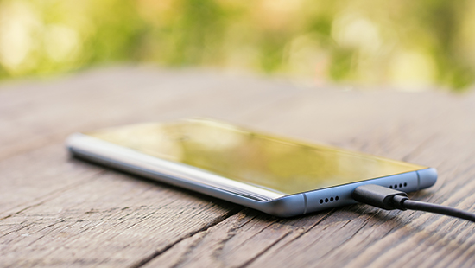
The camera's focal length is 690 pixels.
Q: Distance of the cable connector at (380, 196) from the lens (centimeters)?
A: About 24 cm.
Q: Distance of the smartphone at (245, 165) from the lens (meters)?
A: About 0.27 m.
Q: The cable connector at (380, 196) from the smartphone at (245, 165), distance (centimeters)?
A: About 6 cm.
